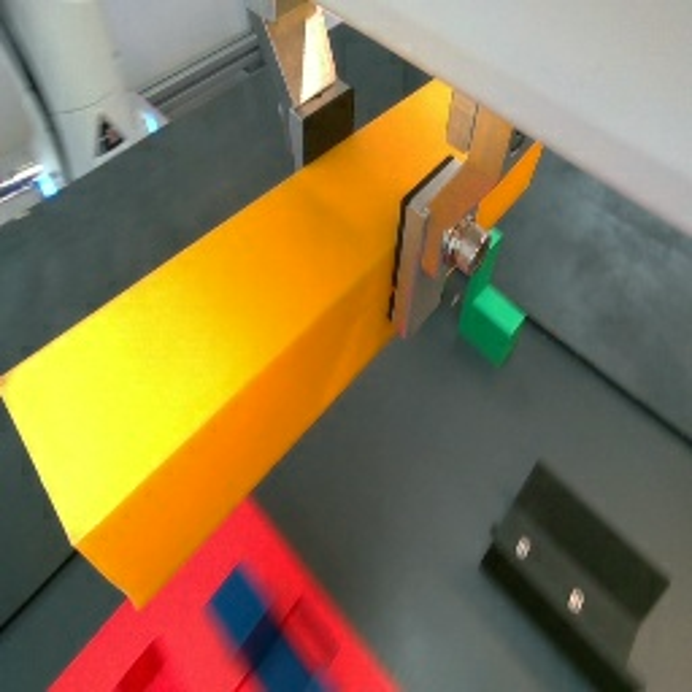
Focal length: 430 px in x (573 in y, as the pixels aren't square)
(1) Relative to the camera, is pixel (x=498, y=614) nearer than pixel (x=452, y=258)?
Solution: no
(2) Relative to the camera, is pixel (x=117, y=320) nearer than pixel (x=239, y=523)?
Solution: yes
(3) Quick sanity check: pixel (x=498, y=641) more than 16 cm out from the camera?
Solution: yes
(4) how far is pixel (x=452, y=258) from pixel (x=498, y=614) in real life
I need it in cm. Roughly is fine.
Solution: 33 cm
